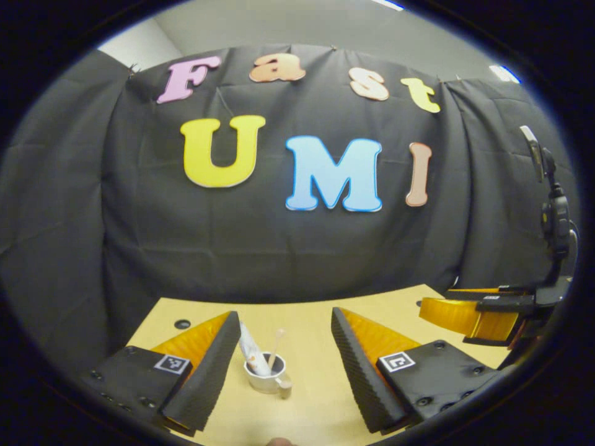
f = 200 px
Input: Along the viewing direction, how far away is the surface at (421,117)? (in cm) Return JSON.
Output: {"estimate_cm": 59.1}
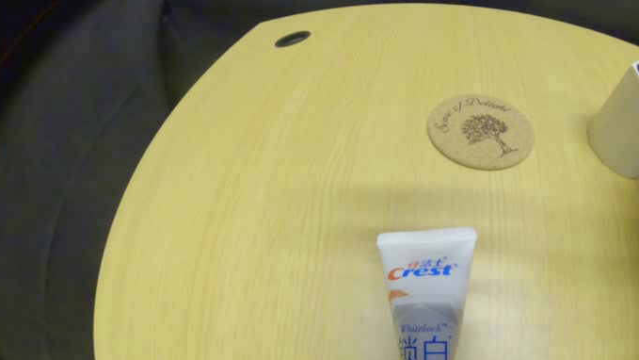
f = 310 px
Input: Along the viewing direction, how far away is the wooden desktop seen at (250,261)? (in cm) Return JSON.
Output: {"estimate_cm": 23.8}
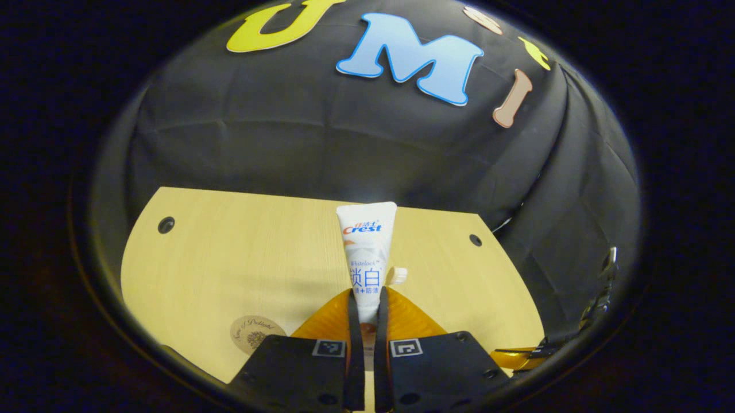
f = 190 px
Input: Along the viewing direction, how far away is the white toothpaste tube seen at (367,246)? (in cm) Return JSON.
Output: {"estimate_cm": 12.3}
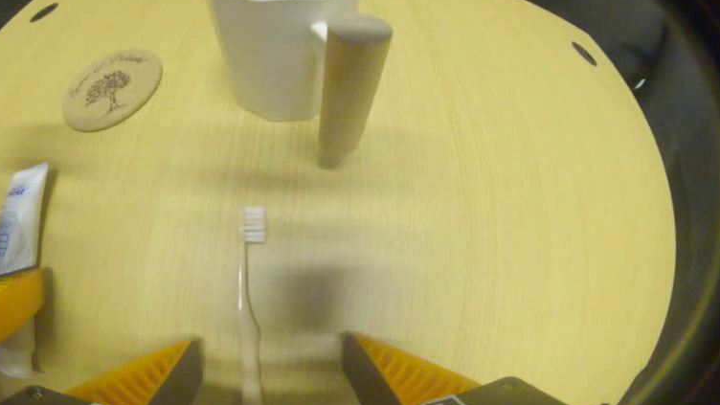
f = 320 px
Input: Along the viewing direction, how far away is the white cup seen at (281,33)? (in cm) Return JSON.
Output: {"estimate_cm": 11.8}
